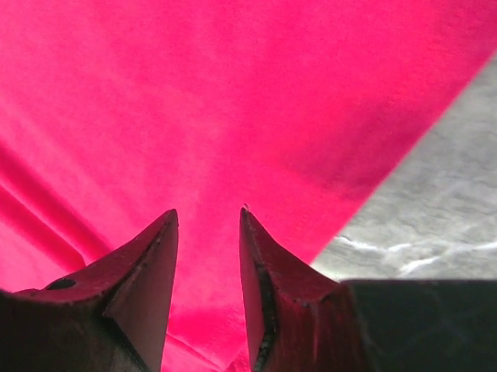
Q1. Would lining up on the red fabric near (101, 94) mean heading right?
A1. no

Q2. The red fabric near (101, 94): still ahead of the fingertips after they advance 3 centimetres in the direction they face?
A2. yes

